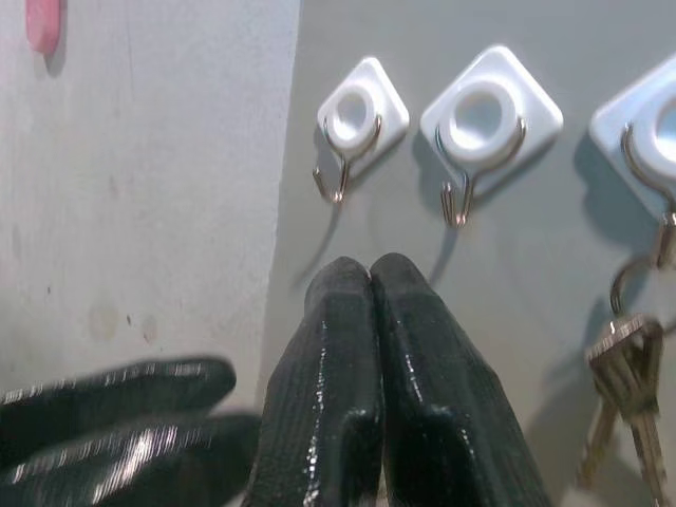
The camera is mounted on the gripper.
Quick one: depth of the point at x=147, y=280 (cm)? 35.1 centimeters
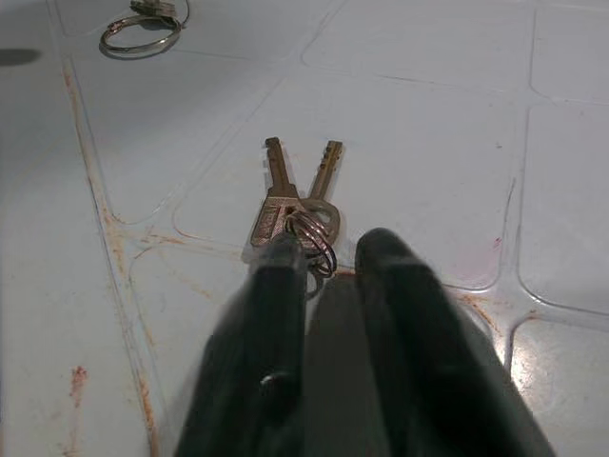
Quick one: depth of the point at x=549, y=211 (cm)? 12.7 centimeters
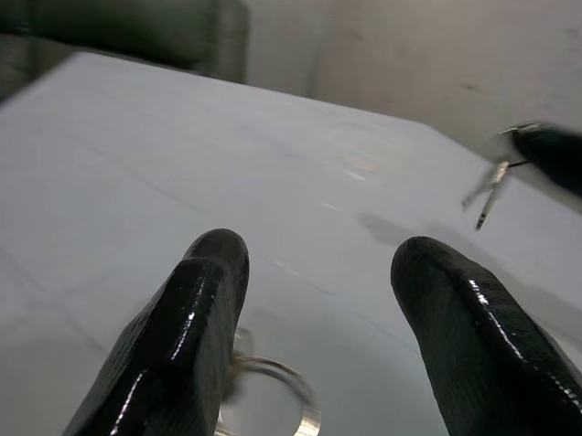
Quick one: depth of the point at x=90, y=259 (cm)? 20.0 centimeters
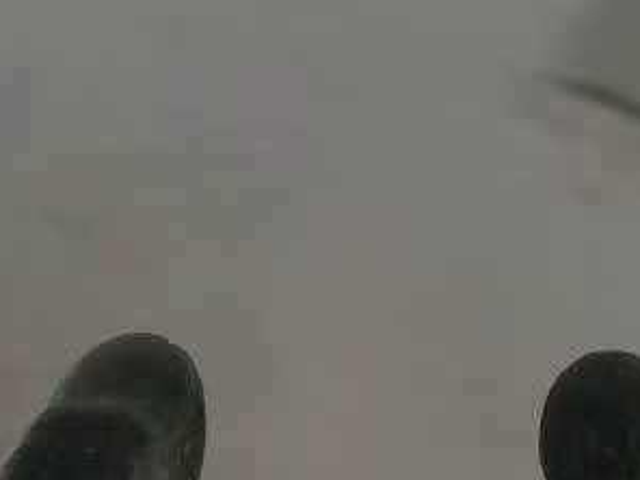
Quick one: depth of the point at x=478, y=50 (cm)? 42.4 centimeters
